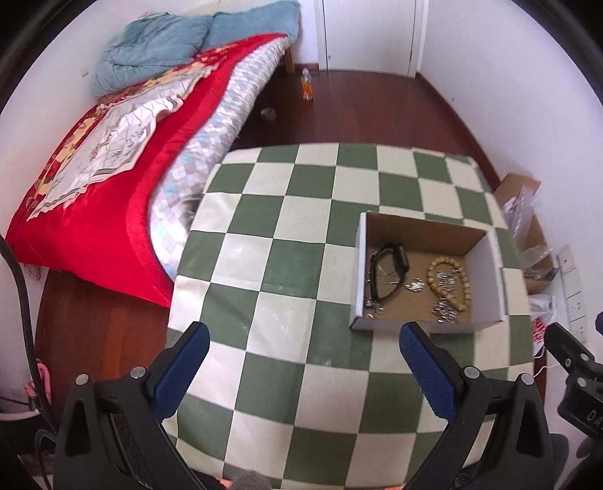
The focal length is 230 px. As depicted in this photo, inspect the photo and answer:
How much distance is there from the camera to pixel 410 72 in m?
1.531

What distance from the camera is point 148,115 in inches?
21.83

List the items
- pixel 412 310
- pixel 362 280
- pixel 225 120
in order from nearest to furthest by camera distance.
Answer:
pixel 362 280 < pixel 412 310 < pixel 225 120

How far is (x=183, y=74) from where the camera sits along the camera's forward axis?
0.770 m

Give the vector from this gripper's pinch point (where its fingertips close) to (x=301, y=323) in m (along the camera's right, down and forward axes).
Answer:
(-0.002, 0.049, 0.146)

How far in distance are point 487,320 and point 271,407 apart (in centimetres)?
28.6

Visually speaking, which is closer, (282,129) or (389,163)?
(389,163)

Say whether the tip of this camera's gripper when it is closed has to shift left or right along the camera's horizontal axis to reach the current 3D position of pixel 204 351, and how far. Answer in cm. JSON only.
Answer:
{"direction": "left", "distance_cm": 4.9}

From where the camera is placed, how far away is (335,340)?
26.4 centimetres

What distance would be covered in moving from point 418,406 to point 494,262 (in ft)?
0.658

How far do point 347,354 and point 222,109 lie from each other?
0.673 meters

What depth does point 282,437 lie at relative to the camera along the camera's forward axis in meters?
0.213

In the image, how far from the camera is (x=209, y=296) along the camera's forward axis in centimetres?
30.1

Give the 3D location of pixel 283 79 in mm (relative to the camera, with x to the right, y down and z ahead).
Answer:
(-173, -1540, 1593)

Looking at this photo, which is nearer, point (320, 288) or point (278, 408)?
point (278, 408)

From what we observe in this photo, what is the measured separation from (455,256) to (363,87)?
177.1 cm

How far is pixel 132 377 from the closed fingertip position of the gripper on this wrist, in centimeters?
9.6

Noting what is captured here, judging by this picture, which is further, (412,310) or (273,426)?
(412,310)

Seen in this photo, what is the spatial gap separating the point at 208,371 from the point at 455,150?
150.0 cm

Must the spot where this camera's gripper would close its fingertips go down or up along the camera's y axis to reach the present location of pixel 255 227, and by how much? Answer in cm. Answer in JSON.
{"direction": "up", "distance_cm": 7.8}

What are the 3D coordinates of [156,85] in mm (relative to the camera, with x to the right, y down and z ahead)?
(-797, -925, 808)

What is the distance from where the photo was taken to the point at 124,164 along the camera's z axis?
37.9cm

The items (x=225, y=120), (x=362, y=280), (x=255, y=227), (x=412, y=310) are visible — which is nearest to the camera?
(x=362, y=280)

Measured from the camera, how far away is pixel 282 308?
0.287 meters

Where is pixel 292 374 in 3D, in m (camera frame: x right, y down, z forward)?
(-0.012, 0.140, 0.249)

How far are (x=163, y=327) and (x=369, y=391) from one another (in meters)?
0.782

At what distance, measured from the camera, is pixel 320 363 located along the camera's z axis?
0.252m
